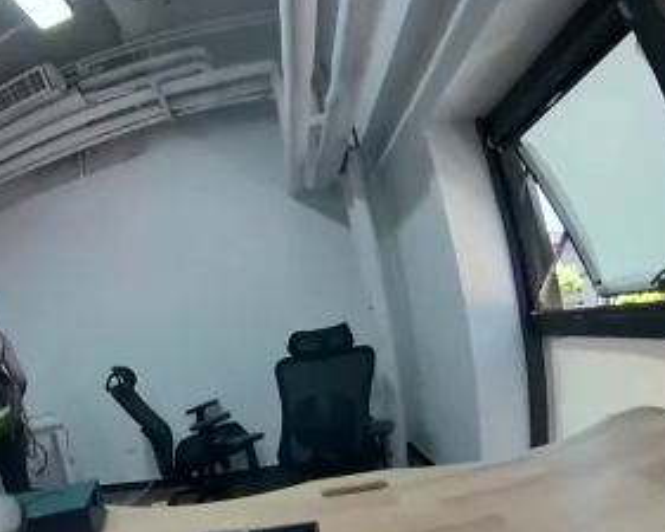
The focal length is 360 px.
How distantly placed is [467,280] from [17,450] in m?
2.038

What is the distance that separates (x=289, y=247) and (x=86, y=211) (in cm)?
155.5

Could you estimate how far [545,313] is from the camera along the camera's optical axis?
1.338 meters

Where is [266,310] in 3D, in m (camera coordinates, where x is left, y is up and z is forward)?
(0.430, -0.288, 2.321)

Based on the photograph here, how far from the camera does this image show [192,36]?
226.7 cm

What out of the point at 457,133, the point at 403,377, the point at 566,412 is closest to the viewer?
the point at 566,412

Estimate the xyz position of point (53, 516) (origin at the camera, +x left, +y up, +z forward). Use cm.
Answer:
(41.8, -36.9, 34.4)

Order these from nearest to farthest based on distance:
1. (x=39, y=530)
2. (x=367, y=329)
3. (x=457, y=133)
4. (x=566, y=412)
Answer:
(x=39, y=530) → (x=566, y=412) → (x=457, y=133) → (x=367, y=329)

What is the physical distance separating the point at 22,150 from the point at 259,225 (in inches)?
70.76

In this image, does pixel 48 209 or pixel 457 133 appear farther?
pixel 48 209

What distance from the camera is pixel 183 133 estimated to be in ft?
8.310

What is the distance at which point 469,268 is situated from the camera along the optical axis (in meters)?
1.442

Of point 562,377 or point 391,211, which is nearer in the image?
point 562,377

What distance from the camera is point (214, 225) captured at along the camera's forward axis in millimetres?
2403

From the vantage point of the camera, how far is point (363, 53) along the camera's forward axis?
4.219 feet

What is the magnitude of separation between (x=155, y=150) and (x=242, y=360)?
66.71 inches

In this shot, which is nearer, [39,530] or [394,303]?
[39,530]

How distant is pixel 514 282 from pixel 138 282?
2.214 m

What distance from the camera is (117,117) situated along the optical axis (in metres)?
2.159

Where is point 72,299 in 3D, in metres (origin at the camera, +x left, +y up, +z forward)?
(1.863, -0.156, 2.158)

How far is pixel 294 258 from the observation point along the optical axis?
95.22 inches

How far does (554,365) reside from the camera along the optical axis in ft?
4.373

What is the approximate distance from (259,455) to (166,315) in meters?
1.157
